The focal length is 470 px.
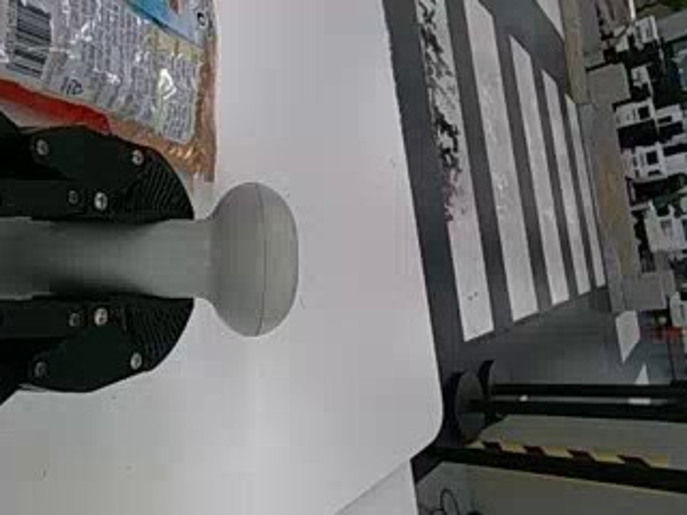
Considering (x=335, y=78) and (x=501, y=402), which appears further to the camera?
(x=501, y=402)

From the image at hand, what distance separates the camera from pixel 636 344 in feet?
22.226

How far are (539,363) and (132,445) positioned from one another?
3.349 m

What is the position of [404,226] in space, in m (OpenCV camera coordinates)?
(0.070, -0.036, 0.538)

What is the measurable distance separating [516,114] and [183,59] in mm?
3757

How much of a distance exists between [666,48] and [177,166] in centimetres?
977.8

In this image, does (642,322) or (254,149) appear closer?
(254,149)

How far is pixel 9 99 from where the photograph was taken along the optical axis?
20.8 centimetres

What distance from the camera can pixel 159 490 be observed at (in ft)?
0.908

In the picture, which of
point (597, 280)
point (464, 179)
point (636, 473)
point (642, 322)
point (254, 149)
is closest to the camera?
point (254, 149)

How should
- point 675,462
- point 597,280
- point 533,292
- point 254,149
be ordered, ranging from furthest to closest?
point 597,280 > point 533,292 > point 675,462 > point 254,149

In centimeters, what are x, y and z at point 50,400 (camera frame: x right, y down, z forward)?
(-15.1, 7.4, 23.8)

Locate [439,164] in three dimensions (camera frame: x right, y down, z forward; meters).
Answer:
(0.490, -0.481, 2.397)

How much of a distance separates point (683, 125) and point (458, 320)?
8173 mm

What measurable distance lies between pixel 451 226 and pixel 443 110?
65.4 centimetres

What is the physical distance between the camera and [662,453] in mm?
1868

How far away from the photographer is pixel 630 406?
70.81 inches

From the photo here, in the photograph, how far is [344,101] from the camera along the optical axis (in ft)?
1.583

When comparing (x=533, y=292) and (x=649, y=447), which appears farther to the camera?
(x=533, y=292)

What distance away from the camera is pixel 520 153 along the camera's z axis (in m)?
3.563

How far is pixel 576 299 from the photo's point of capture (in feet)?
14.142

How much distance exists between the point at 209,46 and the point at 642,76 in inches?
354.21

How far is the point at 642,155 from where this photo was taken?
24.880 feet
